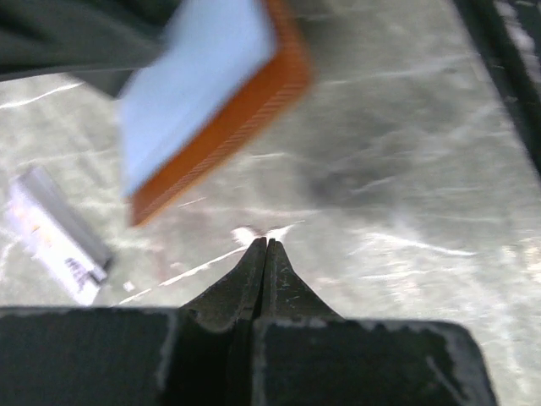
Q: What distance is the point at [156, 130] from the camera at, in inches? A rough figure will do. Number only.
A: 6
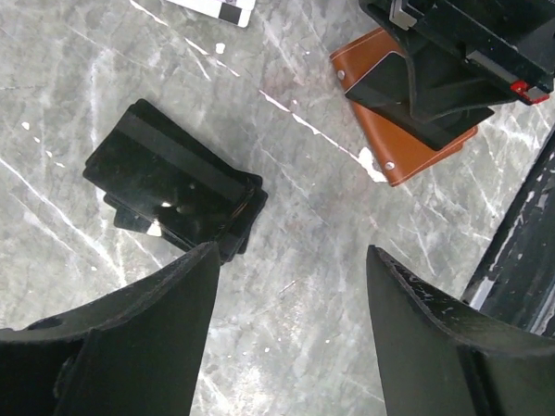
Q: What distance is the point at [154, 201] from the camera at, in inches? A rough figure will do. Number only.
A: 10
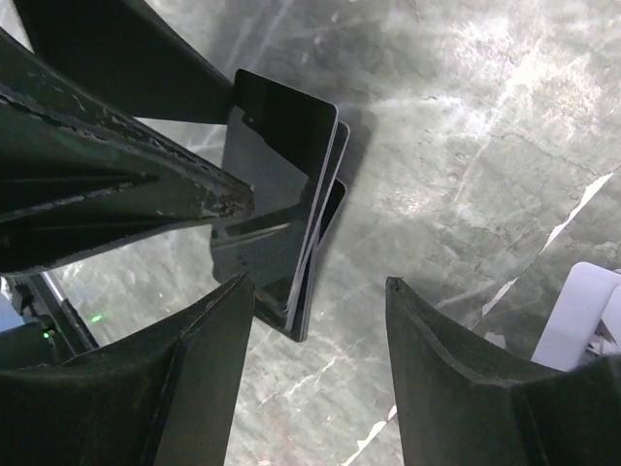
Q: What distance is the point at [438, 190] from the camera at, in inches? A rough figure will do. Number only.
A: 5
